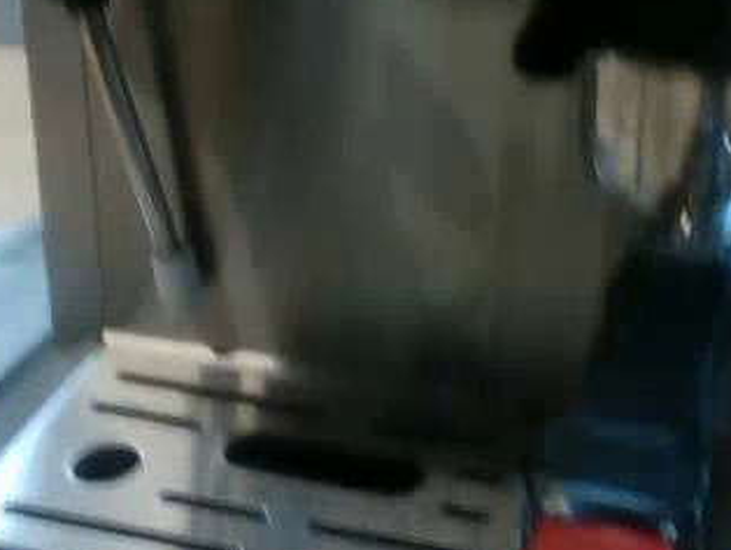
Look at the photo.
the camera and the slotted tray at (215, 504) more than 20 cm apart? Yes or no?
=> yes
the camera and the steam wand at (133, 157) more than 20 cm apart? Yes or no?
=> yes
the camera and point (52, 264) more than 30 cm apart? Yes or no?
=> yes
